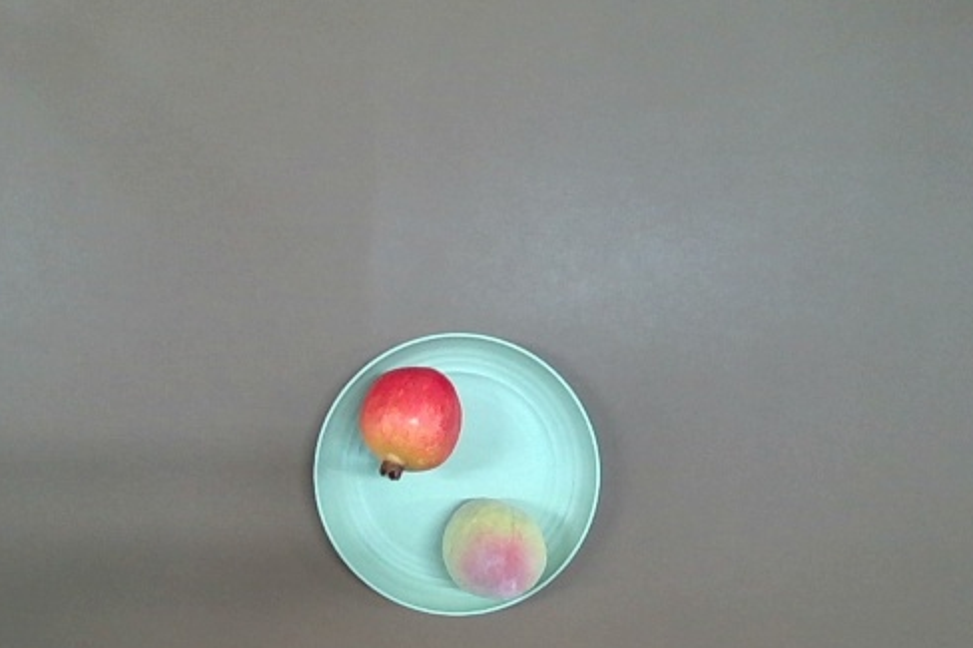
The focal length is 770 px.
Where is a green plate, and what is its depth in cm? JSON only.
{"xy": [529, 455], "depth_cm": 62.2}
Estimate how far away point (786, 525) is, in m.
0.626
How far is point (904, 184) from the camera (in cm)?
59.4
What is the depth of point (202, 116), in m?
0.603
